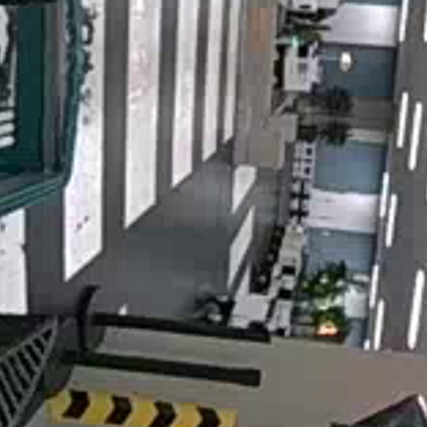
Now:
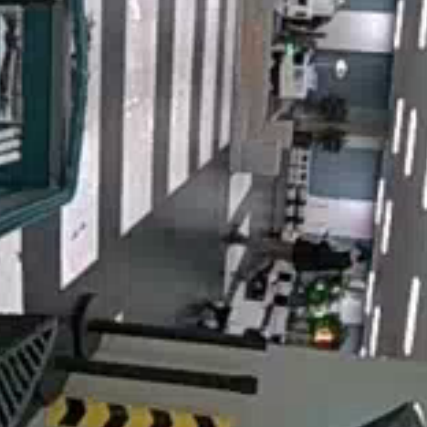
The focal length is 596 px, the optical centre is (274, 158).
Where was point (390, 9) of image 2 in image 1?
[394, 2]
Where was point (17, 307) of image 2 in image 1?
[20, 302]
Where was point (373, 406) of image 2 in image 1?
[375, 399]
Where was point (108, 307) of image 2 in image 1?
[111, 301]
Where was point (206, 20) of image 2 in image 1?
[210, 12]
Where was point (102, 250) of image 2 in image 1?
[106, 242]
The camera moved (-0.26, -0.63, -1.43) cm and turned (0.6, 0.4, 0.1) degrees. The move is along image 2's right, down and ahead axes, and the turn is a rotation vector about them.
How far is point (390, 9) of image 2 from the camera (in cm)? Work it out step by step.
Match in image 1: (394, 2)
Lens distortion: small
Corrected for the turn = (394, 2) rotated by (-0.6, -0.4, -0.1) degrees = (389, 9)
Disparity in x = 389 - 390 = -1 px, too small to triangulate
Depth: about 1309.8 cm
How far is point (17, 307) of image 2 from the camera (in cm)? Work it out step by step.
Match in image 1: (20, 302)
Lens distortion: small
Corrected for the turn = (20, 302) rotated by (-0.6, -0.4, -0.1) degrees = (15, 310)
Disparity in y = 310 - 307 = 3 px, too small to triangulate
Depth: about 220.3 cm
